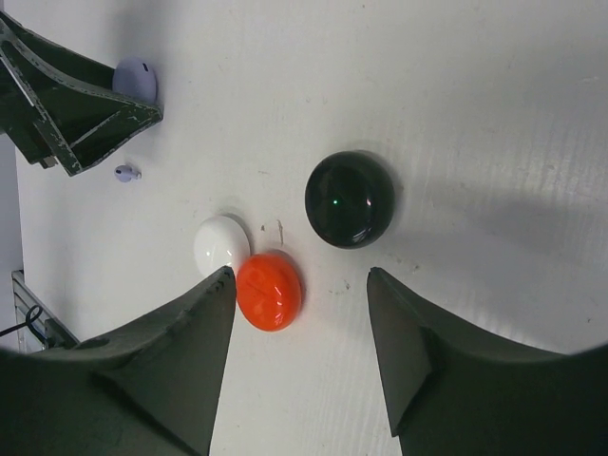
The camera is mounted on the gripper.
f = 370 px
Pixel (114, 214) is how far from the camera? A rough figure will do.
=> I'd say 0.39 m.
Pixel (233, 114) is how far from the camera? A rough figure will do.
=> I'd say 0.25 m.
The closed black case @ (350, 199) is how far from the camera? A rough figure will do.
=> I'd say 0.18 m.
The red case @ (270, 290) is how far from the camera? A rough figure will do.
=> I'd say 0.22 m.
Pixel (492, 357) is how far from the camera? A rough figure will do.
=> I'd say 0.06 m.
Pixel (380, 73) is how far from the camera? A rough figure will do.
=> I'd say 0.18 m.
